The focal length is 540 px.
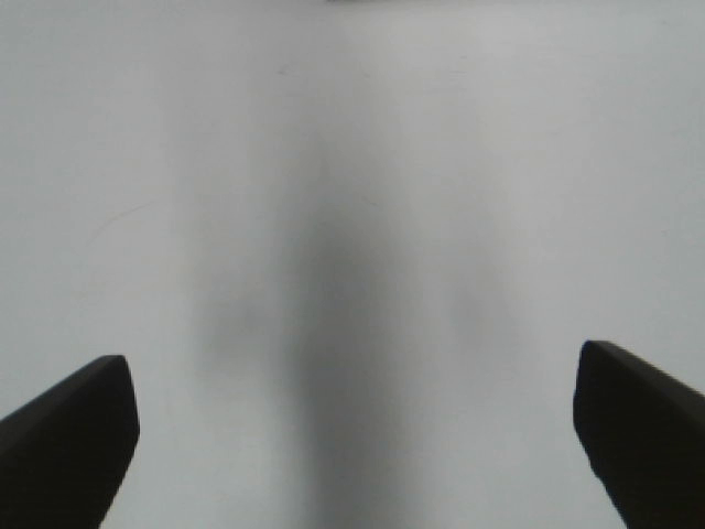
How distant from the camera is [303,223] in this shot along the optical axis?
29.5 centimetres

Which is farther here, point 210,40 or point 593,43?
point 593,43

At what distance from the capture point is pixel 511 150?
0.311m

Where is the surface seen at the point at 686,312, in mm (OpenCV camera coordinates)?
(191, 41, 311)

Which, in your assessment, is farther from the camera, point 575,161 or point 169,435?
point 575,161

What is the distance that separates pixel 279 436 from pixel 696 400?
225 millimetres

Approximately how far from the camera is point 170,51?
0.297 metres

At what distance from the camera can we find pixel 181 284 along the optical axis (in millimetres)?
285

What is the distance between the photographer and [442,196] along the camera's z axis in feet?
0.998

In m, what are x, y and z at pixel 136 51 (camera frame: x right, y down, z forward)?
(-0.115, -0.102, 0.295)

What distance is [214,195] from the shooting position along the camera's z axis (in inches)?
11.48

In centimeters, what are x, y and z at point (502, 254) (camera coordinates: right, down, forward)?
(8.5, 0.8, 30.4)

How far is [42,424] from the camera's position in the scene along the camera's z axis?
0.089 metres

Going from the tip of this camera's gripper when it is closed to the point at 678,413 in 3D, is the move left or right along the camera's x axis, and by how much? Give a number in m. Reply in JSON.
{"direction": "right", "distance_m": 0.052}

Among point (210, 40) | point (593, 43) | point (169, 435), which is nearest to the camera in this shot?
point (169, 435)

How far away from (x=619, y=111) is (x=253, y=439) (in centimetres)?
27.4

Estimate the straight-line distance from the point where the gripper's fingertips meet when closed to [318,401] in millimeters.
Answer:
174

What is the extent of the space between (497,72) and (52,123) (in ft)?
0.802

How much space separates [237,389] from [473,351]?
0.127 m

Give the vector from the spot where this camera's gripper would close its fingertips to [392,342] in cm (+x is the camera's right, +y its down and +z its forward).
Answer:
(2.3, 2.3, 17.2)

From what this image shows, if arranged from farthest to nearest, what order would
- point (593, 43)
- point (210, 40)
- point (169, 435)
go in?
point (593, 43) → point (210, 40) → point (169, 435)

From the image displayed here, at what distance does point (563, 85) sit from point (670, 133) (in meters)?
0.069

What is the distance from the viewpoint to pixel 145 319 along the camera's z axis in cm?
28.1

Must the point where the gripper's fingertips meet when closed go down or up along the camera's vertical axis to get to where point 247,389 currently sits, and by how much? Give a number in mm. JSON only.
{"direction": "down", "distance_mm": 46}

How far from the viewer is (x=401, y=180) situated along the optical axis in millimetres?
303

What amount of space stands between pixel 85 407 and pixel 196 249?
19.2 centimetres
